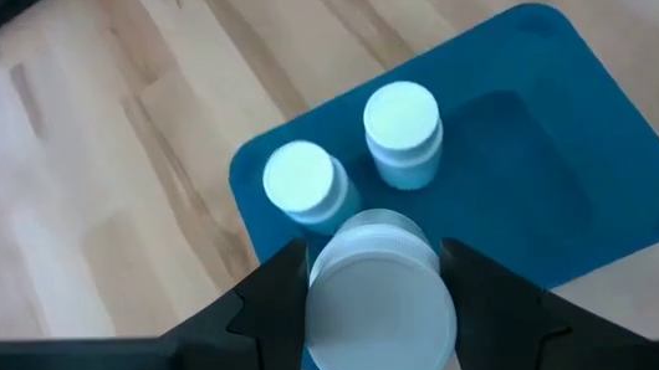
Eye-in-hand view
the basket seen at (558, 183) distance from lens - 24 centimeters
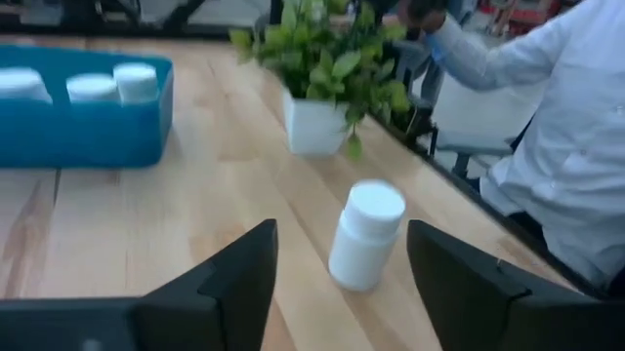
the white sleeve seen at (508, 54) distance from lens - 71 centimeters
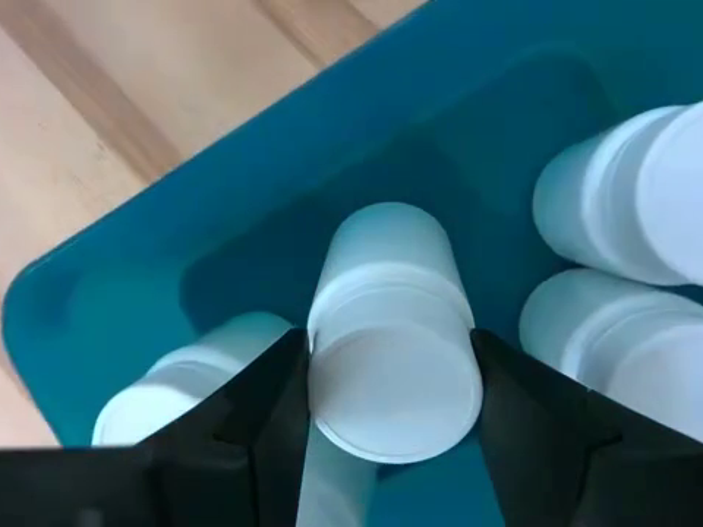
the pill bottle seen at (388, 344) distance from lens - 9 centimeters
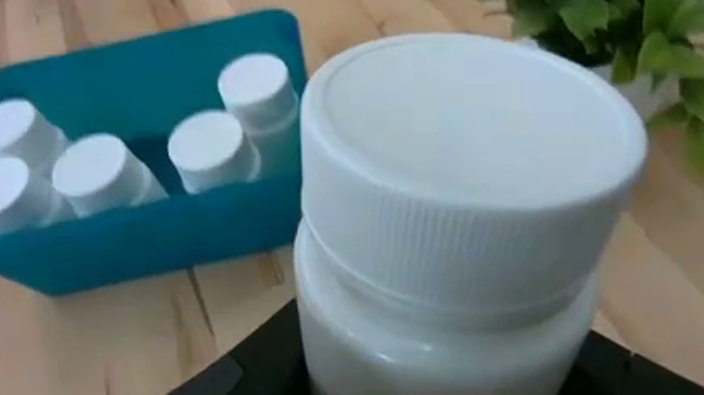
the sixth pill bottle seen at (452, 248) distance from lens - 5 centimeters
